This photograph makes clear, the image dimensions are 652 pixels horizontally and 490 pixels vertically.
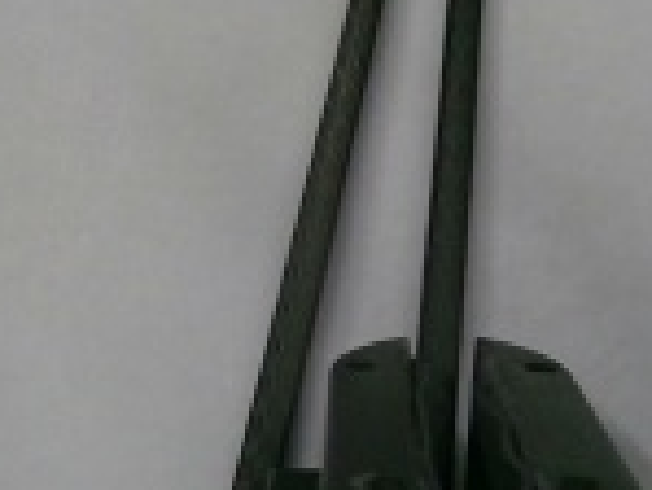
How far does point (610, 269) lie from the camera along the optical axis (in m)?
0.119

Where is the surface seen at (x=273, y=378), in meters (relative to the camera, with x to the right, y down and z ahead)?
(-0.006, 0.016, 0.113)

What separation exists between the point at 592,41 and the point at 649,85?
0.010 meters

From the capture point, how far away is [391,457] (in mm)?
75

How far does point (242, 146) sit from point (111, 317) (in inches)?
1.15

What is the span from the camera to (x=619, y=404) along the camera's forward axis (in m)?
0.110

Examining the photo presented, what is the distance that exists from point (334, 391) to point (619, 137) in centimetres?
6.1

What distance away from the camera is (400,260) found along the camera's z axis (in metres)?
0.118

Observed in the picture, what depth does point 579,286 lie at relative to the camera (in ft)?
0.386

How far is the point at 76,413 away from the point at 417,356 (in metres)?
0.044

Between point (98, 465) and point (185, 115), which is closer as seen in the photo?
point (98, 465)

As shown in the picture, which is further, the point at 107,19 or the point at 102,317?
the point at 107,19

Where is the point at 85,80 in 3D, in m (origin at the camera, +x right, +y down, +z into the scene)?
(-0.034, -0.023, 0.137)

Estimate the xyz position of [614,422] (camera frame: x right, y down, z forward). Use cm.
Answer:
(3.4, 2.1, 10.9)

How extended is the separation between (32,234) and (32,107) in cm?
2.0

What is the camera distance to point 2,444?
0.113 m

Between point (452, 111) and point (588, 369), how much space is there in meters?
0.040

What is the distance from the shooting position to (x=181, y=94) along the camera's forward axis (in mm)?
135

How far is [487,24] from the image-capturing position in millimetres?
137

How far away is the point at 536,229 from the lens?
122mm

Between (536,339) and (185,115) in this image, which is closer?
(536,339)
